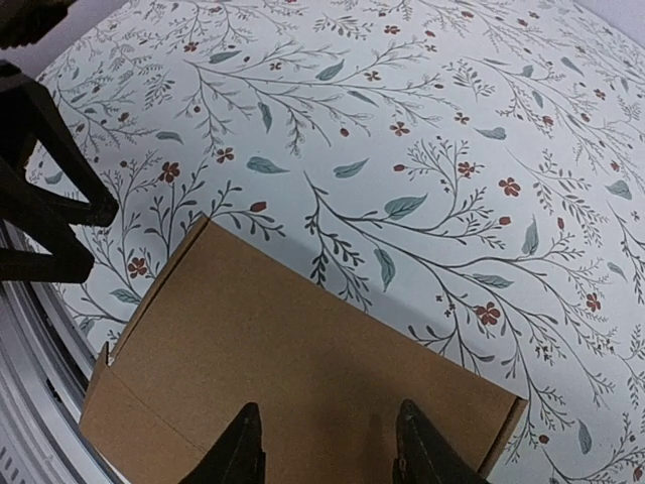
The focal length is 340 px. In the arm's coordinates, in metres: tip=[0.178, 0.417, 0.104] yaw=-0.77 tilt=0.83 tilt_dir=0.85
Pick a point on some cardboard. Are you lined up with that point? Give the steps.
Cardboard: pixel (229, 330)
Where the gripper would land, going straight down: (333, 405)
Offset right in the image ≈ -0.045 m
Offset up in the image ≈ 0.033 m
Image right, in the arm's axes = (cos(yaw), sin(yaw)) = (cos(-0.77), sin(-0.77)) = (0.718, -0.696)
Image up, in the arm's axes = (-sin(yaw), cos(yaw)) = (0.696, 0.718)
Move = offset right × image right + offset up × image up = -0.045 × (0.718, -0.696) + 0.033 × (0.696, 0.718) = (-0.009, 0.055) m
Target = tip + move = (0.178, 0.417) + (-0.009, 0.055) = (0.169, 0.472) m
Distance to move = √((-0.009)² + 0.055²) = 0.056 m
Lined up (within 0.02 m)? 0.056 ≥ 0.02, so no
